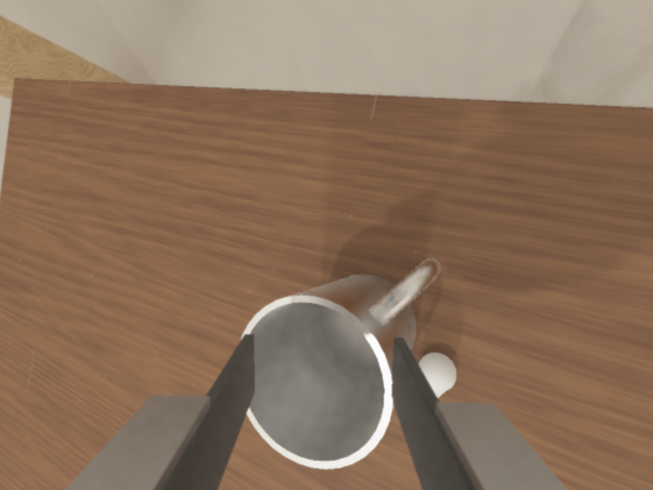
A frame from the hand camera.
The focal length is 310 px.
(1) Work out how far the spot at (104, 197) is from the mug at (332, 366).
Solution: 310 mm
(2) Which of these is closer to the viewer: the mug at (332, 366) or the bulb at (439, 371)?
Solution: The bulb
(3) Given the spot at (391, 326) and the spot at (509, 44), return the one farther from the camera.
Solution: The spot at (509, 44)
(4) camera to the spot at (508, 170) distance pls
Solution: 205 mm
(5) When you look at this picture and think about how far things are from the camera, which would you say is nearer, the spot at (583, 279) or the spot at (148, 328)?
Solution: The spot at (583, 279)
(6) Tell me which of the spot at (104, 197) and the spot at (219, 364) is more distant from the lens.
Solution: The spot at (104, 197)
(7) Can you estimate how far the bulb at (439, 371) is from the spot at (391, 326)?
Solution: 69 mm
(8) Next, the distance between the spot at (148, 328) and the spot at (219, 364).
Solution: 94 mm
